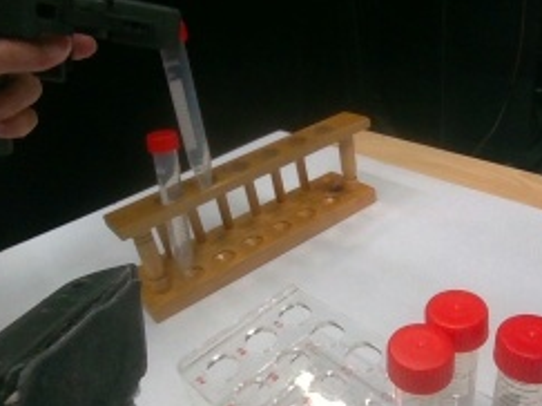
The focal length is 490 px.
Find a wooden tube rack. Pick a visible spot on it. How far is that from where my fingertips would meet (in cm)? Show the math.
Where the fingertips would meet: pixel (358, 286), depth: about 11.2 cm
Wooden tube rack: pixel (253, 235), depth: about 43.5 cm
Forward = object depth - fingertip depth = 43.5 - 11.2 = 32.3 cm
Right of the fingertips: about -6.9 cm
Down from the fingertips: about -2.7 cm
Distance = sqrt(forward^2 + right^2 + down^2) = sqrt(32.3^2 + (-6.9)^2 + (-2.7)^2) = 33.1 cm
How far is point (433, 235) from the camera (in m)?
0.422
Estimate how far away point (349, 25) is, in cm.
154.0
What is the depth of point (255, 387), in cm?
22.0
